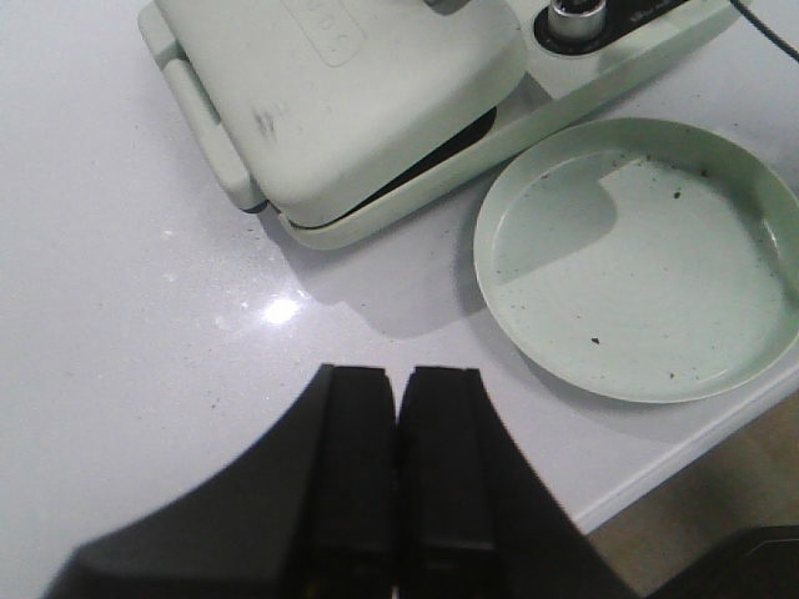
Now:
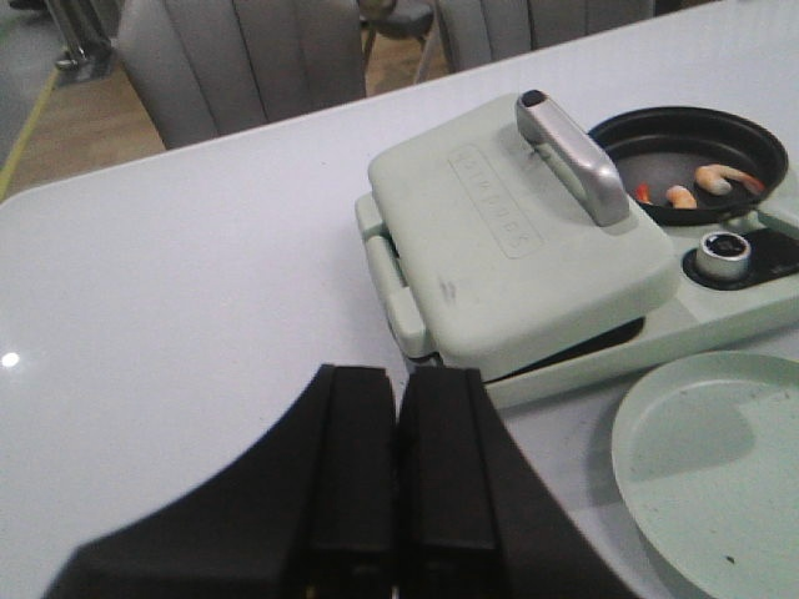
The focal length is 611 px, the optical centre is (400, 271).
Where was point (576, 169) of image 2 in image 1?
out of view
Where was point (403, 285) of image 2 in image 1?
[216, 121]
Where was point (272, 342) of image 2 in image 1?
[96, 208]
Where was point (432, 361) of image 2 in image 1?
[268, 210]
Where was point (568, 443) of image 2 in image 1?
[435, 257]
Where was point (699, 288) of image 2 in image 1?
[553, 58]
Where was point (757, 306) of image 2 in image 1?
[613, 67]
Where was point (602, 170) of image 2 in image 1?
out of view
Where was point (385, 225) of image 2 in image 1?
[178, 43]
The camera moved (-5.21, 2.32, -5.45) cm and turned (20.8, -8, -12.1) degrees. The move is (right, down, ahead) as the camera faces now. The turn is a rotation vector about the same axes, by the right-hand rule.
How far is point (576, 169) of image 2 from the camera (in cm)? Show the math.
In image 1: out of view, so can't triangulate
Depth by eye ≈ 39.9 cm
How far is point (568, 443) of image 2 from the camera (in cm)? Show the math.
In image 1: (435, 257)
Lens distortion: small
Corrected for the turn = (435, 257) rotated by (-20.8, 8, 12.1) degrees = (505, 506)
Disparity in x = 505 − 568 = -63 px
Pixels from centre = 505 − 400 = 105 px
Depth = (focal length × move right − pixels from centre × move ahead) ÷ disparity = (611 × (-5.21) − 105 × (-5.45)) ÷ (-63) = (-3183.31 − (-572.25)) ÷ (-63) = -2611.06 ÷ (-63) = 41.4 cm
